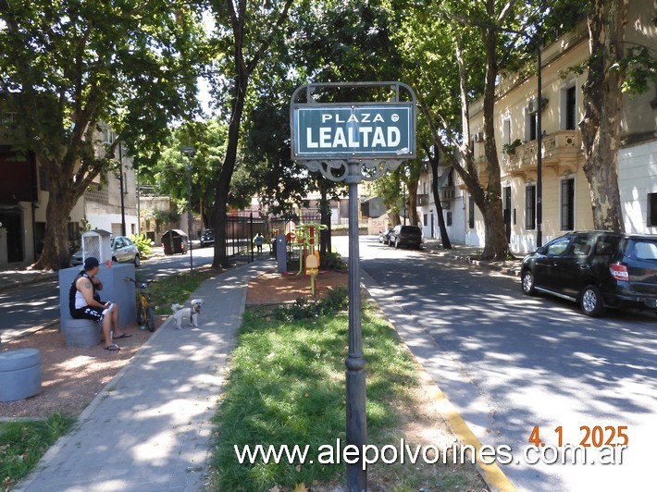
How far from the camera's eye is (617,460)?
3.95 meters

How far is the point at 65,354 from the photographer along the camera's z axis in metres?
6.98

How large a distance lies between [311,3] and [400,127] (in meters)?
15.9

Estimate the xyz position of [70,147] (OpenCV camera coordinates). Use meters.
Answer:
(-10.05, -3.84, 19.27)

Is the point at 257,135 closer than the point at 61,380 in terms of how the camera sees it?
No

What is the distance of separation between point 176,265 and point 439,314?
55.0 feet

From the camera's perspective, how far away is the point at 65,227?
862 inches

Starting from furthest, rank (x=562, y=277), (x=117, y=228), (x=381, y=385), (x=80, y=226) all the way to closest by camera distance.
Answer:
(x=117, y=228), (x=80, y=226), (x=562, y=277), (x=381, y=385)

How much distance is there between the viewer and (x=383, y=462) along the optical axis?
377 cm

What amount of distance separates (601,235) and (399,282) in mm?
6267

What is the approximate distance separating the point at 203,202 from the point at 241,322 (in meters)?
43.0

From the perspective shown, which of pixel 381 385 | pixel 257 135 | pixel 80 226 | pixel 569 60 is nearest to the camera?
pixel 381 385

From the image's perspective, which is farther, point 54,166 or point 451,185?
point 451,185

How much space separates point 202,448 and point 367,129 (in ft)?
9.24

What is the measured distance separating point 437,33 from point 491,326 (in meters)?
16.0

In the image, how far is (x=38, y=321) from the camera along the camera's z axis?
10.4m

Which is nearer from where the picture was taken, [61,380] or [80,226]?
[61,380]

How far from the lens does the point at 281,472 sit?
3549 millimetres

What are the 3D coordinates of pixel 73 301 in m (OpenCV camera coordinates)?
(-3.74, 0.81, 7.24)

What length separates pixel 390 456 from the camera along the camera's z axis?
12.6 ft

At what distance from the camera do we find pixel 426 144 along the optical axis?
29781 millimetres

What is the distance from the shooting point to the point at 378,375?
566 centimetres

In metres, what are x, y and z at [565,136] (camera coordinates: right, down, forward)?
(9.35, -4.32, 19.45)
